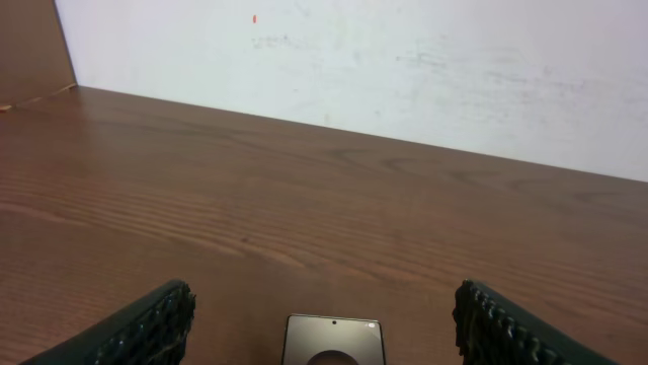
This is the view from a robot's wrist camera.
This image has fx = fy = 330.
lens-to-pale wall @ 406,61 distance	0.540 m
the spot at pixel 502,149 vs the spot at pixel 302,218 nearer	the spot at pixel 302,218
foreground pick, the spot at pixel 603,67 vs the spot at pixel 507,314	the spot at pixel 507,314
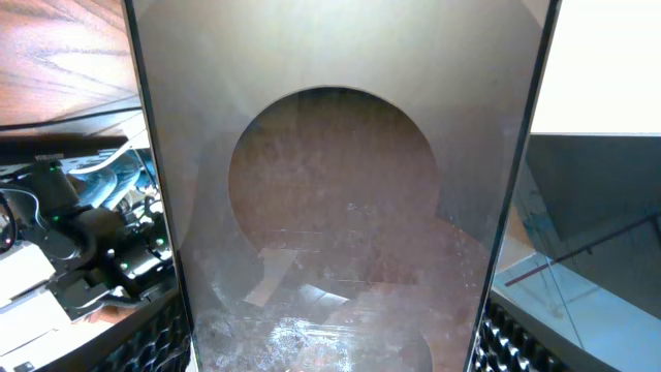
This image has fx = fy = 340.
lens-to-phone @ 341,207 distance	0.078 m
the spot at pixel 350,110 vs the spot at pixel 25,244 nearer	the spot at pixel 350,110
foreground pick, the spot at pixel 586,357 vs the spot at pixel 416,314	the spot at pixel 586,357
